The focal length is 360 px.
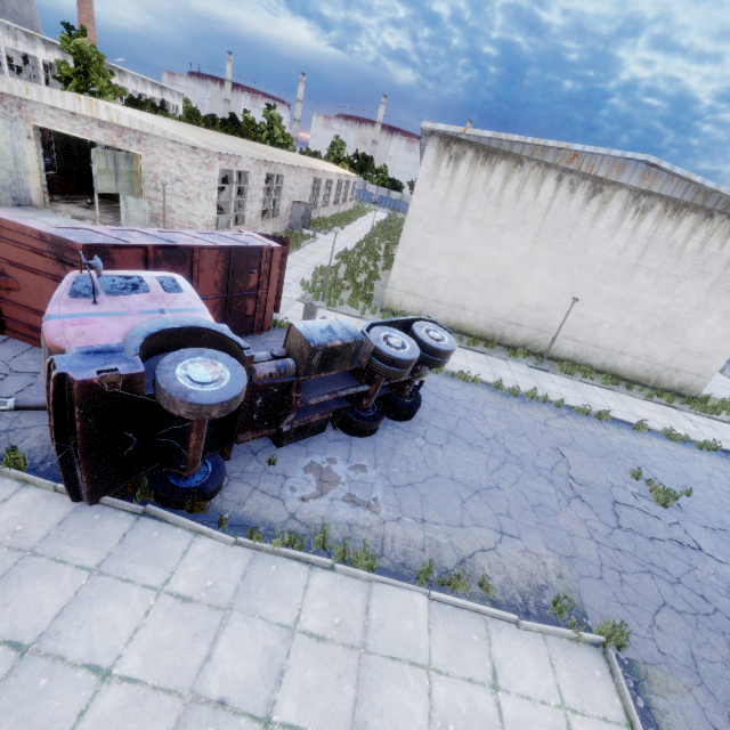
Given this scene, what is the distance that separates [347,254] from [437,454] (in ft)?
66.7

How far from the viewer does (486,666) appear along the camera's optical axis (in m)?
5.44

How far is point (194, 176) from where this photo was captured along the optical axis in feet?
58.7

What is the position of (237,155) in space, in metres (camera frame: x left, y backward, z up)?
(6.89, -19.77, 11.33)

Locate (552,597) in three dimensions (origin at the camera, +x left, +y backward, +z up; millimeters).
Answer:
(-3458, -6727, -4278)

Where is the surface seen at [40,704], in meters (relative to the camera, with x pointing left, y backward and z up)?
(3.57, -4.02, -3.73)

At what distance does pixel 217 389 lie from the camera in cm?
531

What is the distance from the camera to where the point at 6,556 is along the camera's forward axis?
5.16m

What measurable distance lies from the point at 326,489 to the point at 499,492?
4.26 meters

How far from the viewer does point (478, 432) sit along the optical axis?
1093 cm

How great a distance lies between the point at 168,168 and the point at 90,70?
19994mm

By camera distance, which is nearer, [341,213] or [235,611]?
[235,611]

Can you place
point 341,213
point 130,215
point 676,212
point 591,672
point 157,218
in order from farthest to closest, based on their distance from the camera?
point 341,213
point 157,218
point 130,215
point 676,212
point 591,672

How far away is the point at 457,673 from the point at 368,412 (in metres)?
5.47

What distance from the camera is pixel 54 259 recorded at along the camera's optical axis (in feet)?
26.4

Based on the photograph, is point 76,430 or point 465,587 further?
point 465,587

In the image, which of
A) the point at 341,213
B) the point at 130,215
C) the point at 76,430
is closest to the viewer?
the point at 76,430

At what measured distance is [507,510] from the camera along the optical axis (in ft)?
27.5

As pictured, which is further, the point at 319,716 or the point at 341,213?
the point at 341,213

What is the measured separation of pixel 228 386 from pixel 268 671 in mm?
3801

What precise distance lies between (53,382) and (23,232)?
5.77 meters

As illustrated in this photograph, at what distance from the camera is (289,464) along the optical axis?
26.1 feet

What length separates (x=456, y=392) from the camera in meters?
12.8
